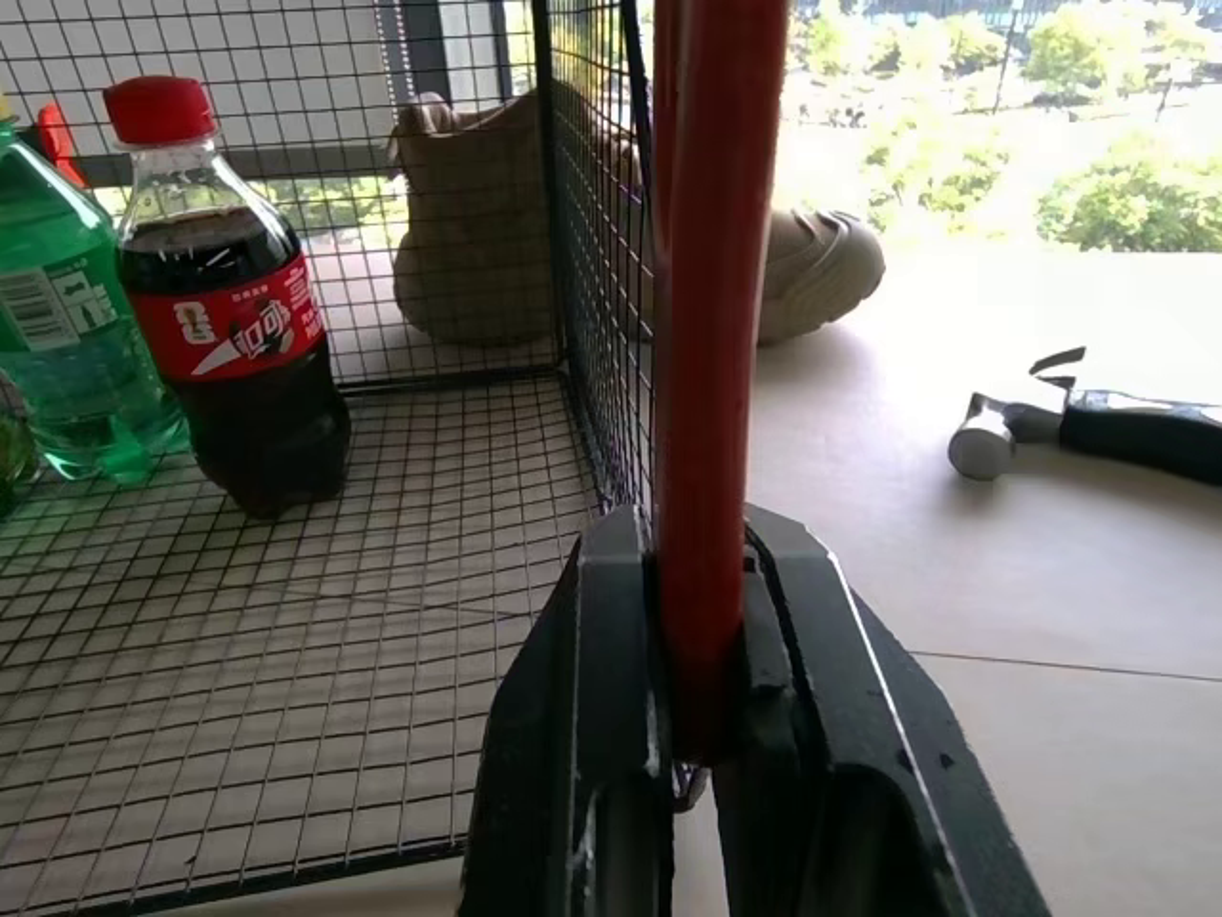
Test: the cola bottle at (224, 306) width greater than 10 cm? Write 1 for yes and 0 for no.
0
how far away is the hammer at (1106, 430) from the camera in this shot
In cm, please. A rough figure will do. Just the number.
32
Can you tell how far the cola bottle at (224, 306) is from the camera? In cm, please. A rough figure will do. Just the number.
25
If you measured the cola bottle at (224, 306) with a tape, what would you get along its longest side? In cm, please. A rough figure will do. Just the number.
16
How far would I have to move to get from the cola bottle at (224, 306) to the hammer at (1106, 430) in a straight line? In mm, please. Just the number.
354
